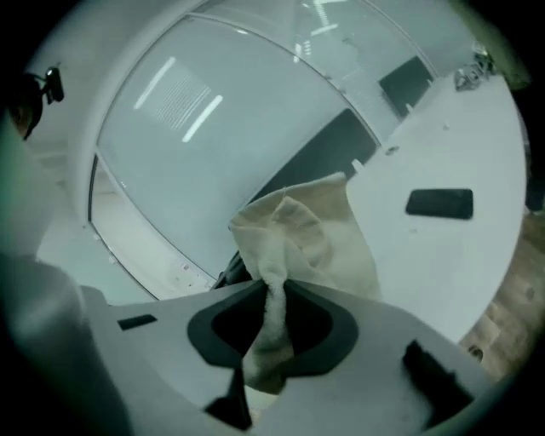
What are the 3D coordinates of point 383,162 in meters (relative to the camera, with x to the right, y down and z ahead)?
(0.447, -0.222, 0.407)

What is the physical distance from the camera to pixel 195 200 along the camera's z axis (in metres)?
0.595

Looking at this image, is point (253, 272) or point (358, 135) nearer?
point (253, 272)

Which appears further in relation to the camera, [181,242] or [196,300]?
[181,242]

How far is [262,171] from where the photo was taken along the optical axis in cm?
56.6

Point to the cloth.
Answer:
(302, 233)

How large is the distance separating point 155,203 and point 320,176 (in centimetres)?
89.8

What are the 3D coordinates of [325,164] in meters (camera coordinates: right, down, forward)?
(0.229, -0.229, 0.523)

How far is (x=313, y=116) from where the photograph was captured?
488 millimetres

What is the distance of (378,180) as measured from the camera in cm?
37.4

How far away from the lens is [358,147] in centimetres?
49.4

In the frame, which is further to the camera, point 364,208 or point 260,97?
point 260,97

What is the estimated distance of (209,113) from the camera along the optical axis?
47.0 centimetres

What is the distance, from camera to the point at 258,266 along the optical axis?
10.2 cm

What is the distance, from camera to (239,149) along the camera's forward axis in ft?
1.745

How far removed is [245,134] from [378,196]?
57.3 cm

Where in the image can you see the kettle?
[231,271]

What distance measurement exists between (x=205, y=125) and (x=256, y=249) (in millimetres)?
667

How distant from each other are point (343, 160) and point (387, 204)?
1.049ft
